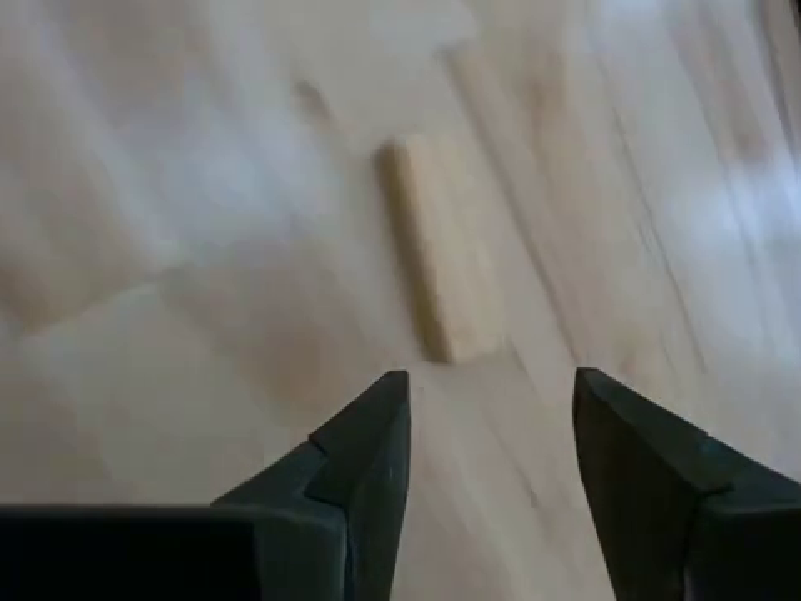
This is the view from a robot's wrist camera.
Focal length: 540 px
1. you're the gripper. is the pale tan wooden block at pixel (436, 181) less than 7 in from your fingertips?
yep
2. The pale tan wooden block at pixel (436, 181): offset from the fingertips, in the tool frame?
0.4 in left, 1.1 in up and 4.1 in forward
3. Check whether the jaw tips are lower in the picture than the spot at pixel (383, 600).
nope
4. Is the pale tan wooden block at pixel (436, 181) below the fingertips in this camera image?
nope
